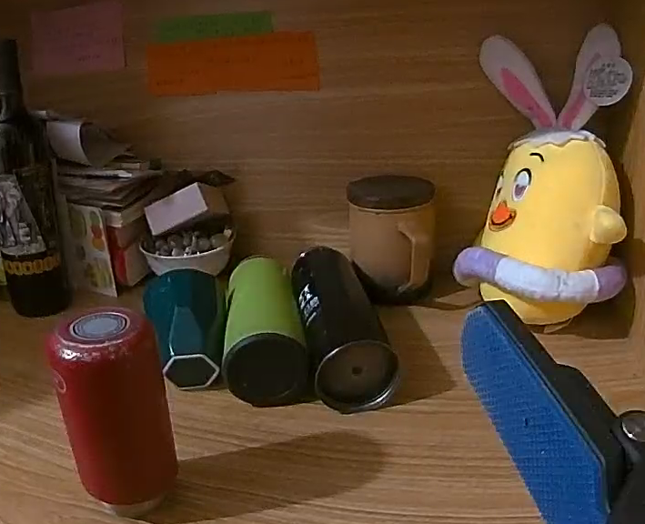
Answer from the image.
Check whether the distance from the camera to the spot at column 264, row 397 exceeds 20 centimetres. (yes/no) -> yes
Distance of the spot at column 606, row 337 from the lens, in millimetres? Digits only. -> 479
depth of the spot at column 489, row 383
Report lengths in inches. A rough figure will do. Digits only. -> 4
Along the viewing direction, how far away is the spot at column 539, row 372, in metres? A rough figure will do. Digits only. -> 0.09
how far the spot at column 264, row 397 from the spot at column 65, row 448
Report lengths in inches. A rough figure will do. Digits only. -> 6
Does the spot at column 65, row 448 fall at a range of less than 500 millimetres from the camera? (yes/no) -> yes
